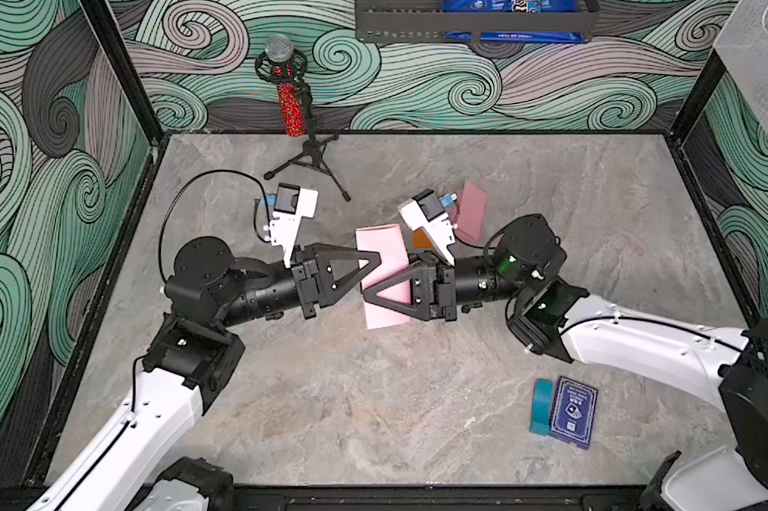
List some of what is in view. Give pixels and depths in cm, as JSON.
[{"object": "blue card box", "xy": [576, 402], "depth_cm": 83.9}, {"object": "microphone on tripod", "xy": [279, 62], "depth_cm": 101.6}]
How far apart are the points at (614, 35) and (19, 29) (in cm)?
103.6
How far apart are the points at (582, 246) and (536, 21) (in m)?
0.431
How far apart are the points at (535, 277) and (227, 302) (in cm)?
32.6
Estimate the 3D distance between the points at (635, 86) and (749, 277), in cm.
44.1
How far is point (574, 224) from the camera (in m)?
1.081
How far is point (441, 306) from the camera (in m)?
0.629
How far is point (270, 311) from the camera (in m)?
0.618
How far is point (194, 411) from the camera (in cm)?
54.0
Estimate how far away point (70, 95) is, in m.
0.961
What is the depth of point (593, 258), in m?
1.026
